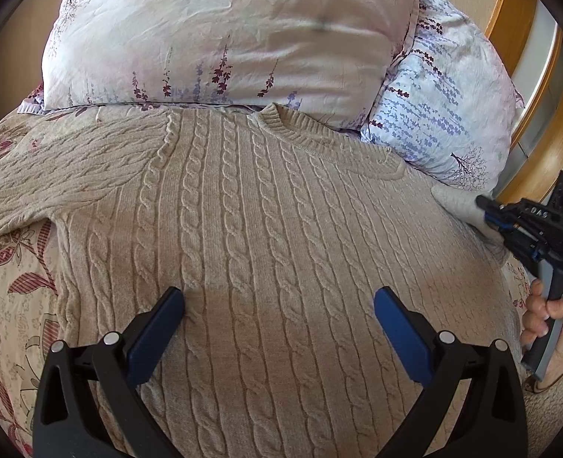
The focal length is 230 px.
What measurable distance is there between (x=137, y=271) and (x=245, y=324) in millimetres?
64

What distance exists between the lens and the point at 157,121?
7.21 inches

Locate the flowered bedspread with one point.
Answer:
[14,281]

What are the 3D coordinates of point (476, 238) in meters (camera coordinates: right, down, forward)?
(0.311, 0.016, 0.265)

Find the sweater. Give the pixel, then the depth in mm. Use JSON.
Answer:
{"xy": [245, 245], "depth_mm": 137}

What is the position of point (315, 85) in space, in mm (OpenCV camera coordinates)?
(41, -174, 236)

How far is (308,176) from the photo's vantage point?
0.20 m

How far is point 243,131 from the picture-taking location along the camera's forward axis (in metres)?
0.22

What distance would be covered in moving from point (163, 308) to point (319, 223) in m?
0.12

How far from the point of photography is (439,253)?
0.651 feet

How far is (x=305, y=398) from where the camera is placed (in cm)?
9.0

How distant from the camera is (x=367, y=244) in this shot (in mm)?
175

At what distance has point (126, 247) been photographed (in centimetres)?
10.6

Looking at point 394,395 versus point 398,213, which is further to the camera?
point 398,213

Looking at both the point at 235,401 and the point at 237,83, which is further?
the point at 237,83

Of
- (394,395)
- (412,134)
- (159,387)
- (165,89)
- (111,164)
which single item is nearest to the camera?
(159,387)

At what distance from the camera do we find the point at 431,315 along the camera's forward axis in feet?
0.47

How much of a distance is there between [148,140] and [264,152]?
4.32 inches

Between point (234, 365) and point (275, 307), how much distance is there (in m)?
0.04
